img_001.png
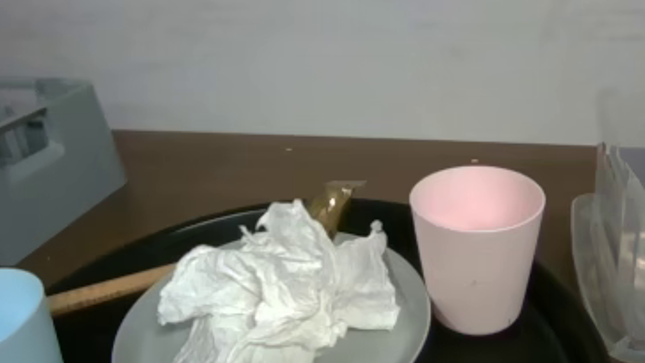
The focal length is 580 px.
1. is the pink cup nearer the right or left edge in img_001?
Right
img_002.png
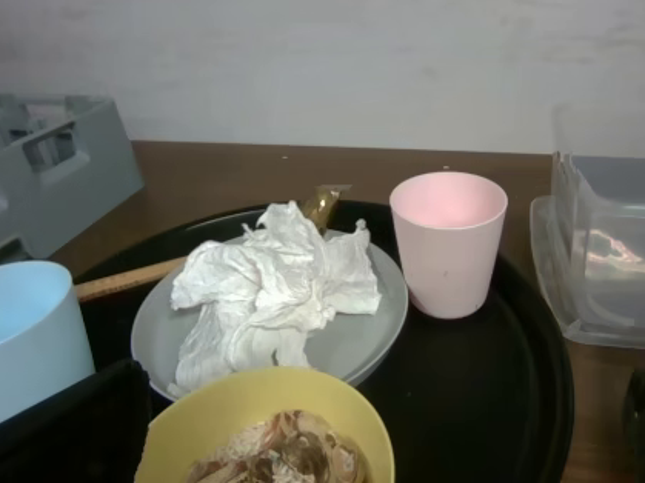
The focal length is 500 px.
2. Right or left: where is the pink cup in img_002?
Right
